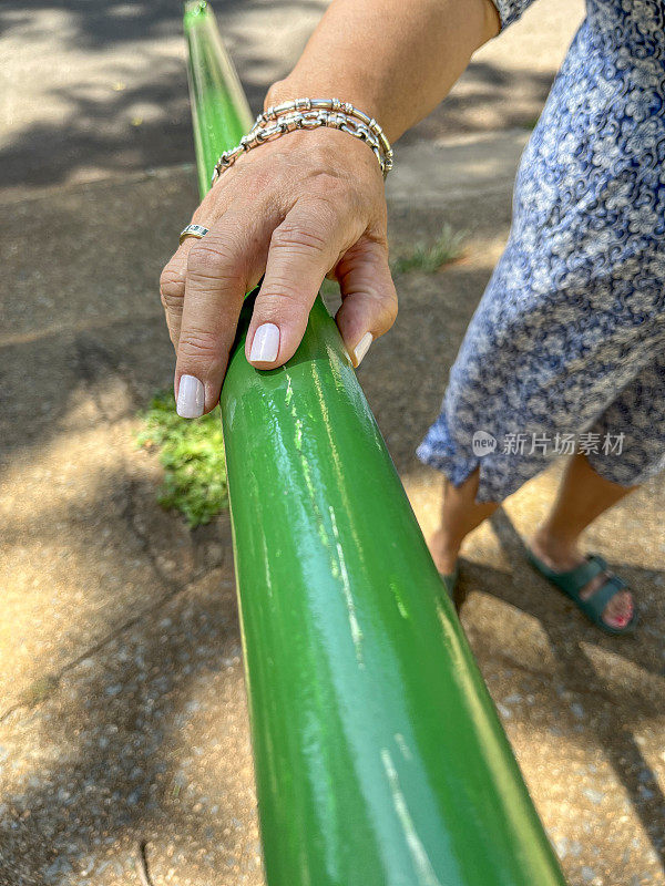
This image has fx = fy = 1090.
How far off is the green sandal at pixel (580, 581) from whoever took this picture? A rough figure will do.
Maybe 140 cm.
